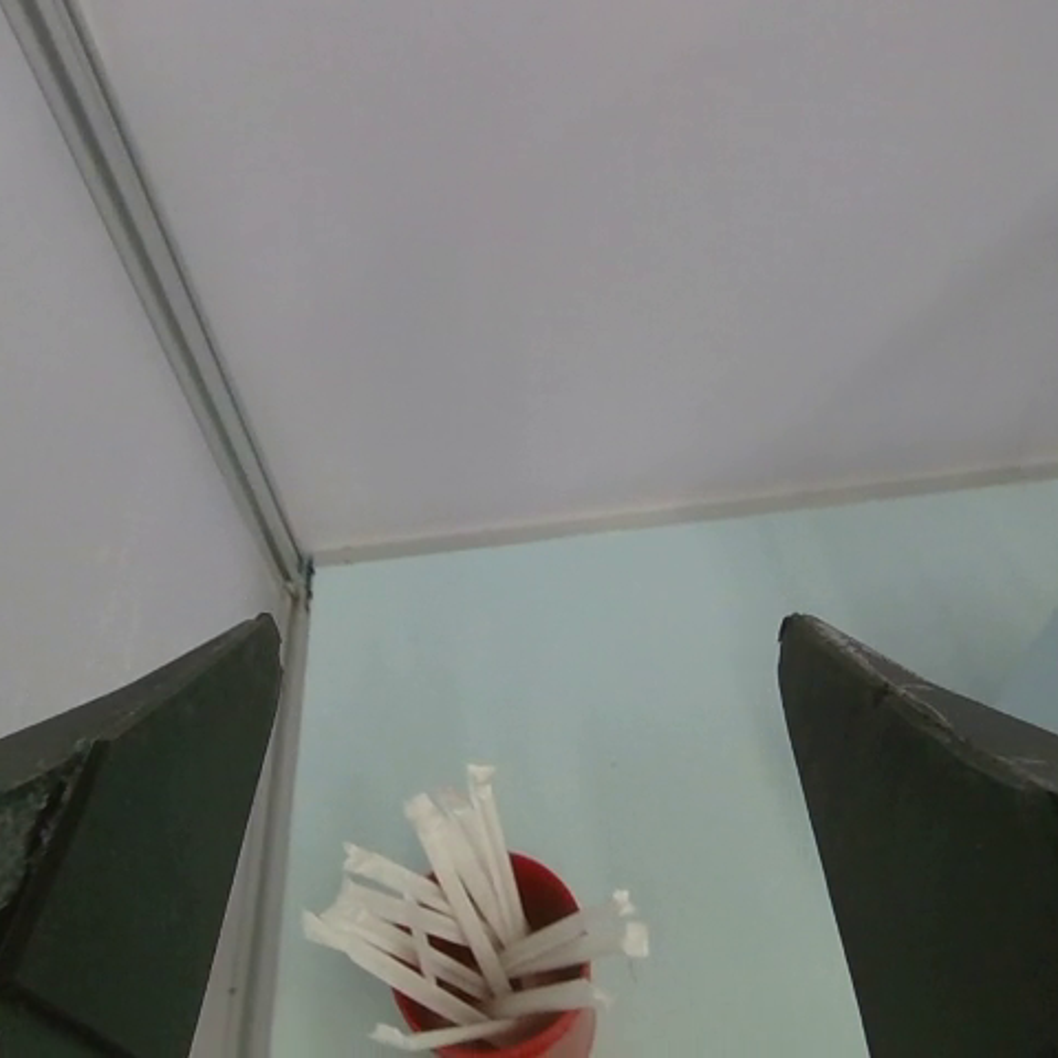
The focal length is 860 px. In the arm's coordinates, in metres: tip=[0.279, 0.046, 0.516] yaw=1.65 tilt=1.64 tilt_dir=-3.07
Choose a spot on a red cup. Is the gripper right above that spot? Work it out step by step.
Red cup: at (554, 1026)
Spot straight below the gripper: below the picture
Gap right in the picture: about -0.024 m
Gap up in the picture: about 0.024 m
Picture right, in the arm's axes = (cos(yaw), sin(yaw)) = (cos(1.65), sin(1.65)) = (-0.079, 0.997)
Picture up, in the arm's axes = (-sin(yaw), cos(yaw)) = (-0.997, -0.079)
Move = gap right * picture right + gap up * picture up = -0.024 * (-0.079, 0.997) + 0.024 * (-0.997, -0.079) = (-0.022, -0.026) m
Target = tip + move = (0.279, 0.046) + (-0.022, -0.026) = (0.257, 0.020) m
Length of the move = sqrt((-0.022)^2 + (-0.026)^2) = 0.034 m
Lined up (within 0.02 m)? 0.034 >= 0.02, so no
